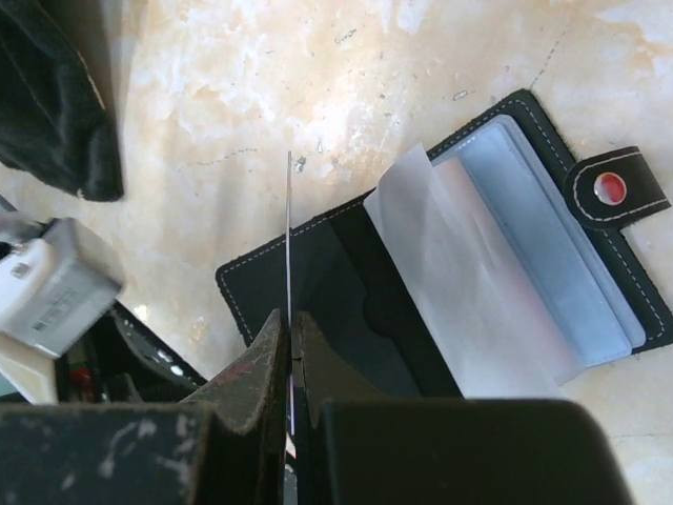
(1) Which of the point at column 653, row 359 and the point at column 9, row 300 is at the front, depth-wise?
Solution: point at column 9, row 300
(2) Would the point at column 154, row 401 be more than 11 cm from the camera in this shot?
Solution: yes
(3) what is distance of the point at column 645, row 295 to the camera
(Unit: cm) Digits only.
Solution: 16.3
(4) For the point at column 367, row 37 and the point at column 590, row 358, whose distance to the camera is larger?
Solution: point at column 367, row 37
